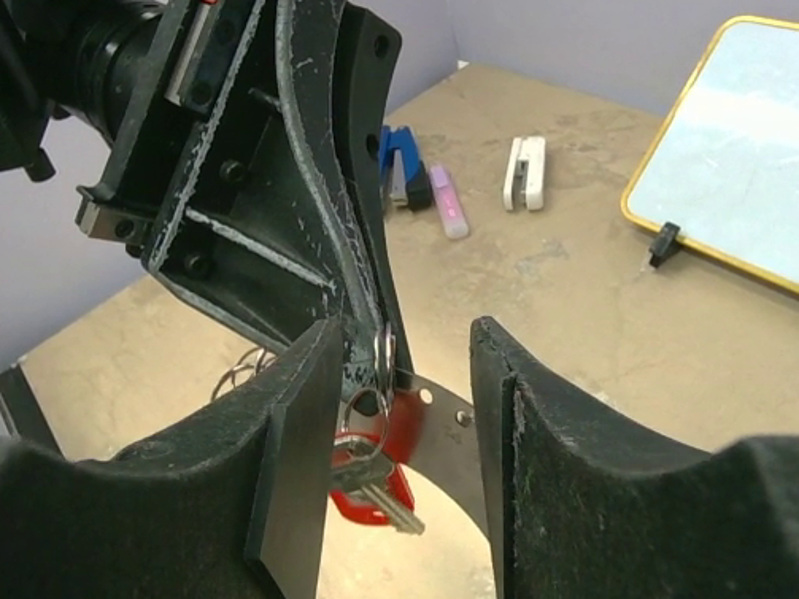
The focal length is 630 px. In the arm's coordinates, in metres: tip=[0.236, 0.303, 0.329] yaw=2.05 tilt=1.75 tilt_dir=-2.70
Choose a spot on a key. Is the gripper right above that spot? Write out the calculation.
Key: pixel (362, 472)
Going straight down, the gripper lands at: (414, 381)
Offset right in the image ~ -0.018 m
Offset up in the image ~ -0.014 m
Image right, in the arm's axes = (cos(yaw), sin(yaw)) = (cos(2.05), sin(2.05)) = (-0.461, 0.887)
Image up, in the arm's axes = (-sin(yaw), cos(yaw)) = (-0.887, -0.461)
Move = offset right * image right + offset up * image up = -0.018 * (-0.461, 0.887) + (-0.014) * (-0.887, -0.461) = (0.021, -0.010) m
Target = tip + move = (0.236, 0.303) + (0.021, -0.010) = (0.257, 0.293) m
Length of the move = sqrt(0.021**2 + (-0.010)**2) = 0.023 m
Lined up (within 0.02 m)? 0.023 >= 0.02, so no
